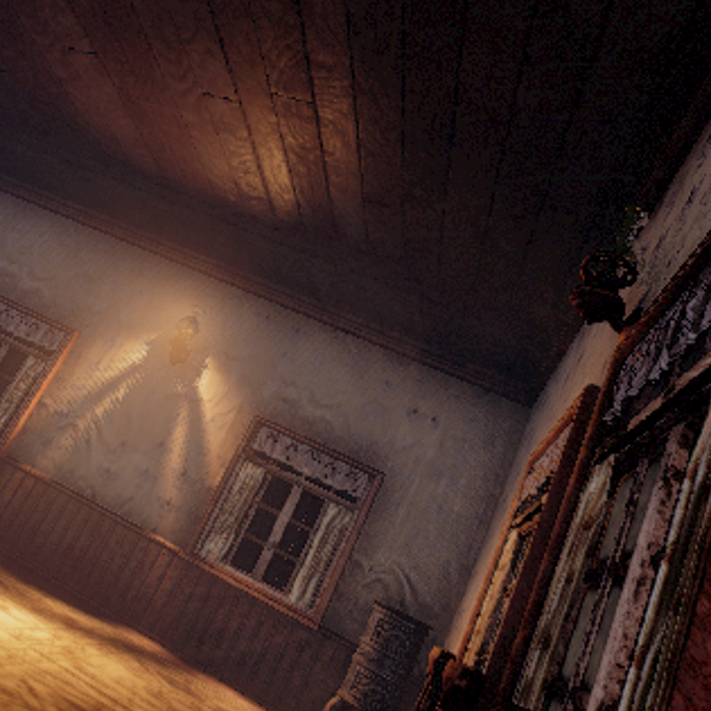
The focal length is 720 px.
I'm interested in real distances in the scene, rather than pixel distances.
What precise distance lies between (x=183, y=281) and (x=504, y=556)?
573cm

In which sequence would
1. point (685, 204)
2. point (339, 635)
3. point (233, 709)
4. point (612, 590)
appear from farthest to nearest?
point (339, 635) > point (233, 709) > point (685, 204) > point (612, 590)

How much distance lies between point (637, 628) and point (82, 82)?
5935 mm

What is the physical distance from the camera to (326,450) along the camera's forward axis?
7858mm

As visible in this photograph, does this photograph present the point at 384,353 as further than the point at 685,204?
Yes

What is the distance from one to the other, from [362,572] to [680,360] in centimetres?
574

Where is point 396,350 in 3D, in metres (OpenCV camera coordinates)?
(0.43, -0.09, 8.19)

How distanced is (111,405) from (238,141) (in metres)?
3.90

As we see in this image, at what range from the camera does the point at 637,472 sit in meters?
2.20

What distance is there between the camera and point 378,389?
26.7 ft

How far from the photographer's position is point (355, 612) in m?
7.42

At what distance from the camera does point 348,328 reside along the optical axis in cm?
829

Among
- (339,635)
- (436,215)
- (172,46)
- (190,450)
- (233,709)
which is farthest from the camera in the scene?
(190,450)

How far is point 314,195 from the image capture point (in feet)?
19.7

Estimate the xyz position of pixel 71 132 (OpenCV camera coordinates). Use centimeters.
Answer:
(-290, -229, 698)

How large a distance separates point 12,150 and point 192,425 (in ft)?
13.0

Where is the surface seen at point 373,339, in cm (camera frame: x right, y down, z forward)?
(18, -22, 823)

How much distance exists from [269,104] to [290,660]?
17.2 feet

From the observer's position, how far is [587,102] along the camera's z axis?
3763 millimetres

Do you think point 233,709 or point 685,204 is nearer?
point 685,204

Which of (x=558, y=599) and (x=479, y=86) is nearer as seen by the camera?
(x=558, y=599)

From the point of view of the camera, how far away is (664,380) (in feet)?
7.53

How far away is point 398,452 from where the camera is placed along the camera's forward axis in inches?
311
